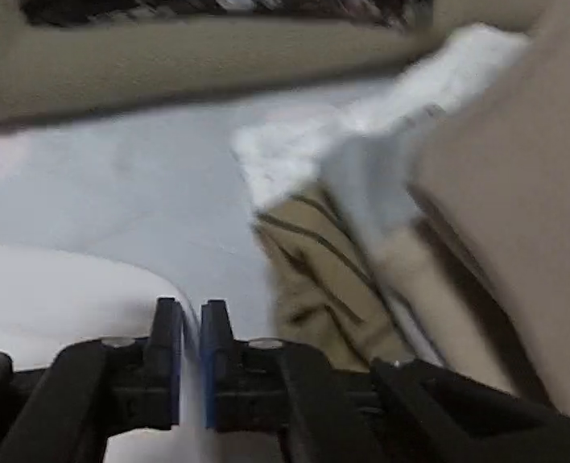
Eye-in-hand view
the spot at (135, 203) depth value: 10.9 inches
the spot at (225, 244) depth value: 10.9 inches
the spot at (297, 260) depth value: 8.2 inches
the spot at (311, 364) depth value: 3.7 inches
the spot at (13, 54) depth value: 10.0 inches
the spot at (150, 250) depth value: 10.5 inches
